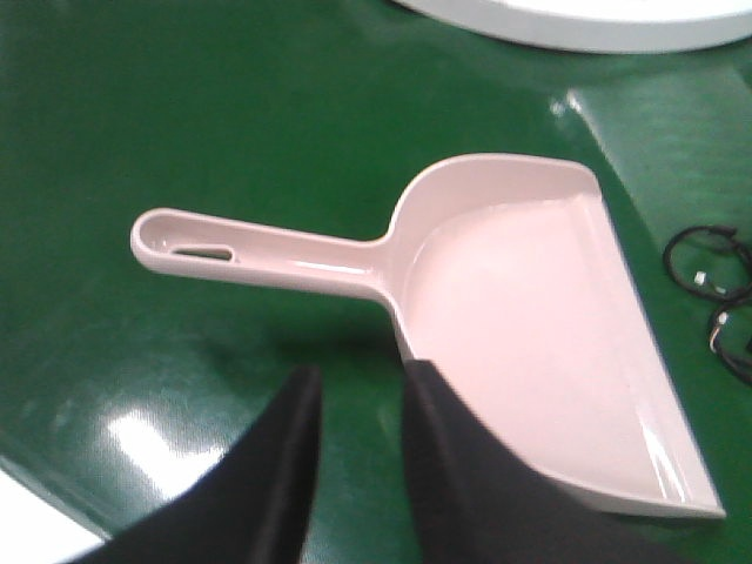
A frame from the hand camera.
the dustpan forward separation from the jaw tips along the approach axis (inches):
9.5
gripper lateral delta to the dustpan (inches; positive means left):
-3.7
